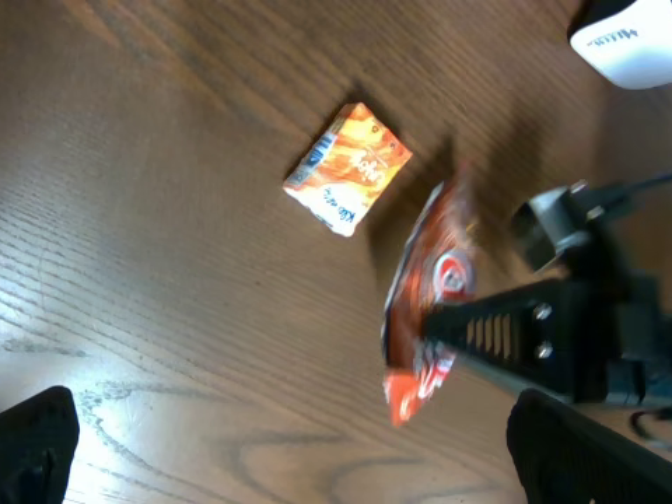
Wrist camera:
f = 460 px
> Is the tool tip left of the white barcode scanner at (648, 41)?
Yes
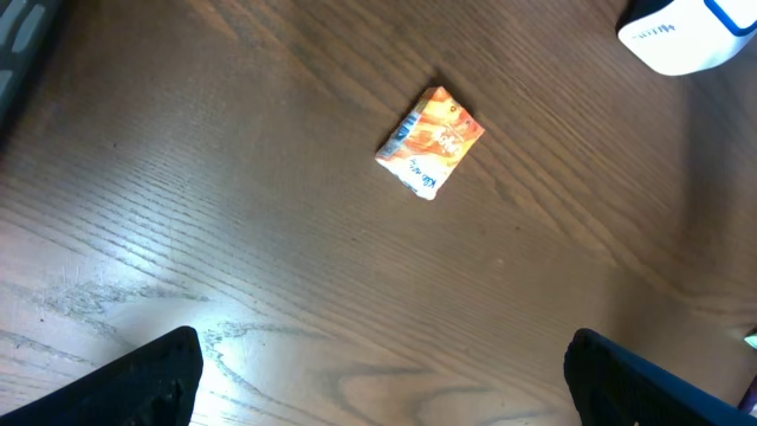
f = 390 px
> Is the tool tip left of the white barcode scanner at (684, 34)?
Yes
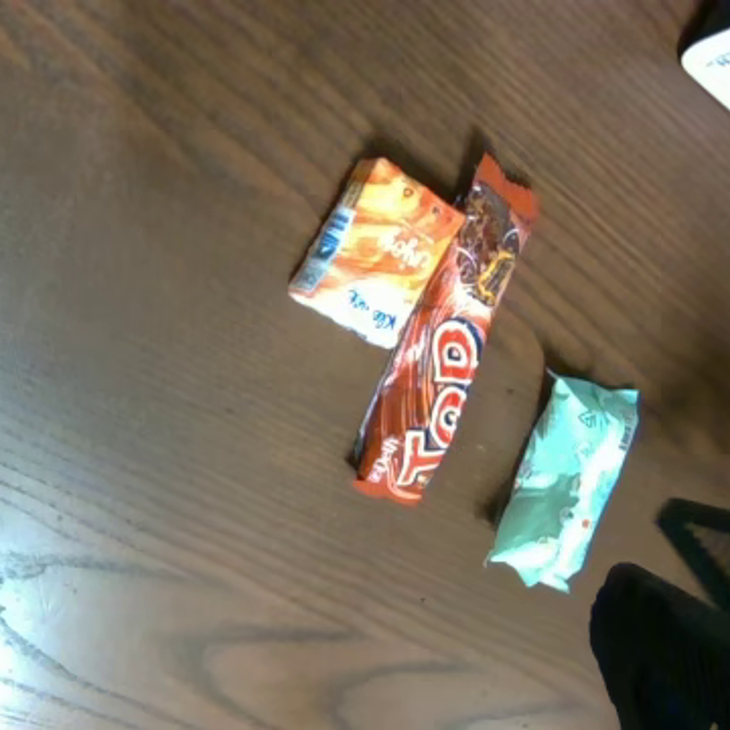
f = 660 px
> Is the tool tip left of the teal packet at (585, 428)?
Yes
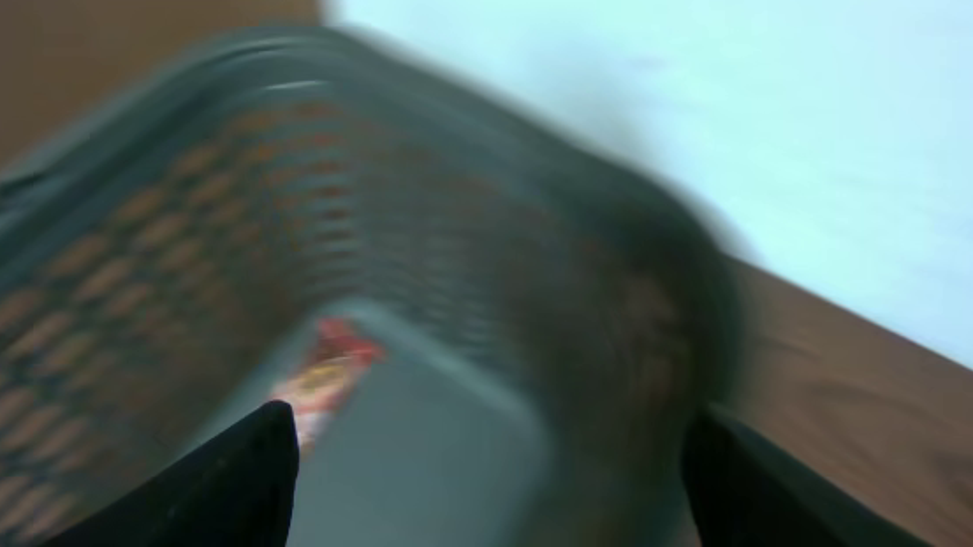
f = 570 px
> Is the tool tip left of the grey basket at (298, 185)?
No
